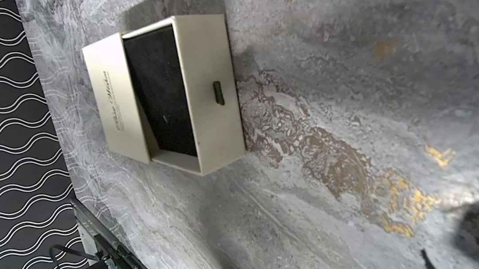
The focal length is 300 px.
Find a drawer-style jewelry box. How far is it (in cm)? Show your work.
Pixel: (212, 74)
Endpoints: (152, 24), (176, 168)
Span in the image = sqrt((176 - 152)^2 + (168 - 24)^2) = 146 px
Physical span: about 7.6 cm
Depth = focal length * physical span / span in the image = 300 * 7.6 / 146 = 15.6 cm
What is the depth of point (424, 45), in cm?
9.8
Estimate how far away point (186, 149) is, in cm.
18.1
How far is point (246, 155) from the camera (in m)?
0.18
